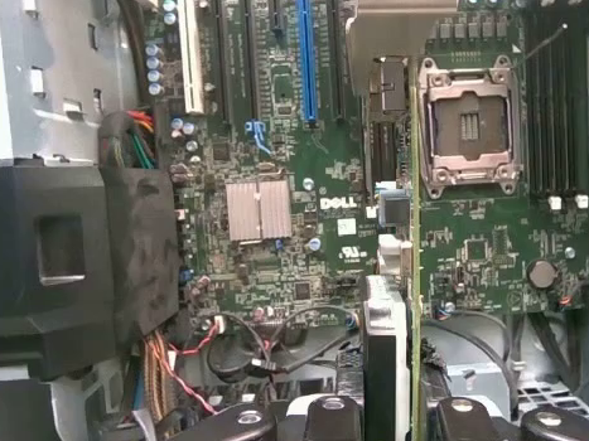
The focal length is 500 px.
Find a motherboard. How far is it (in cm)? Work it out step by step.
Position in the image: (288, 164)
Edge pixels: (169, 129), (586, 111)
Span in the image = sqrt((586 - 169)**2 + (129 - 111)**2) = 417 px
True span ~ 30.6 cm
Depth = focal length * true span / span in the image = 500 * 30.6 / 417 = 36.7 cm
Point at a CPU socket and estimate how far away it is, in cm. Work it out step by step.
Position in the image: (471, 108)
Edge pixels: (468, 69), (472, 184)
Span in the image = sqrt((472 - 468)**2 + (184 - 69)**2) = 115 px
True span ~ 8.4 cm
Depth = focal length * true span / span in the image = 500 * 8.4 / 115 = 36.5 cm
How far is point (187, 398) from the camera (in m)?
0.285
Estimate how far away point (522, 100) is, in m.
0.369
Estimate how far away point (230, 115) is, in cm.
35.8
